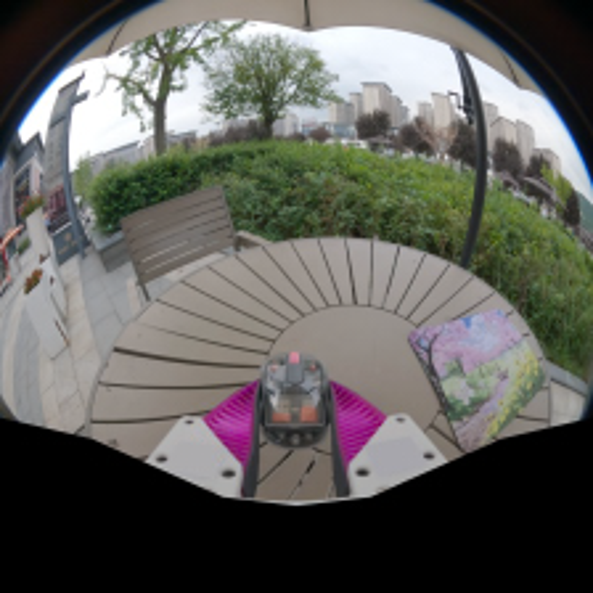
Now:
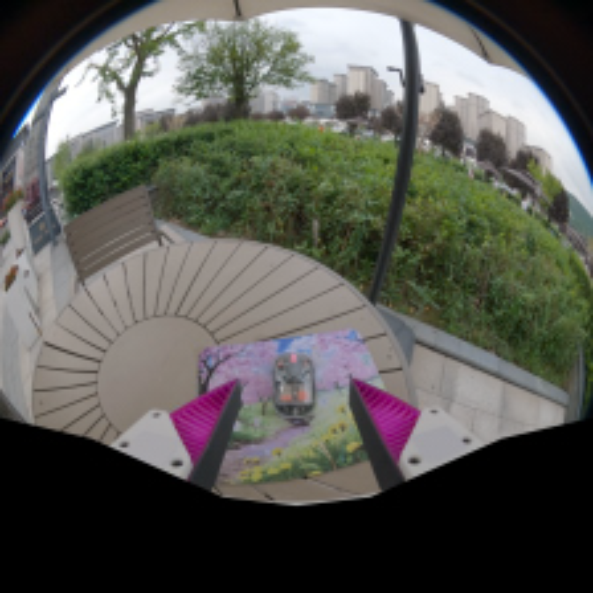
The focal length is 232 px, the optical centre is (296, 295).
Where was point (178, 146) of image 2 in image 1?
[216, 164]
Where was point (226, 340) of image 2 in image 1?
[422, 323]
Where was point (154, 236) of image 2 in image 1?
[231, 242]
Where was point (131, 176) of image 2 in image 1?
[169, 190]
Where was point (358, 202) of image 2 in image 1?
[419, 217]
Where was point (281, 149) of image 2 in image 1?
[329, 167]
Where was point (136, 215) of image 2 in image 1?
[211, 217]
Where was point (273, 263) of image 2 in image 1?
[415, 259]
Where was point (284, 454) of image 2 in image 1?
[504, 402]
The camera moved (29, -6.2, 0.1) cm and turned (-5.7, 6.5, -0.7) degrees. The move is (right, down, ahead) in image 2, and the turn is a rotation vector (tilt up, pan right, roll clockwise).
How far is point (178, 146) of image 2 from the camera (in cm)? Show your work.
In image 1: (216, 164)
Lens distortion: too large to triangulate
Depth by eye ~ 276.5 cm
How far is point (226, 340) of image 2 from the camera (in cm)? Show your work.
In image 1: (422, 323)
Lens distortion: too large to triangulate
Depth by eye ~ 37.1 cm
